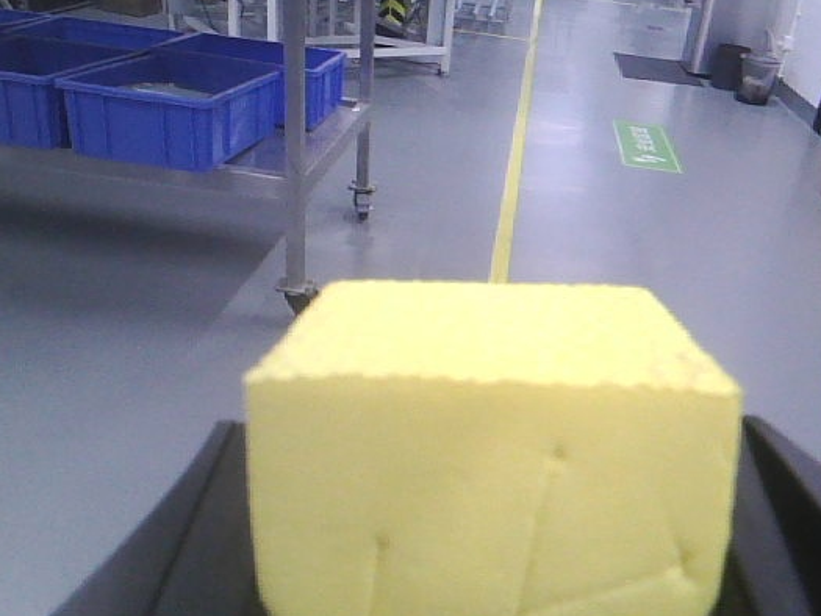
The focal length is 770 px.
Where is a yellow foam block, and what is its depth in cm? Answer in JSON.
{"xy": [498, 476], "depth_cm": 7.7}
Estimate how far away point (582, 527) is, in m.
0.079
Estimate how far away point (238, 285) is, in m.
2.080
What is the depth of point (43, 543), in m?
1.273
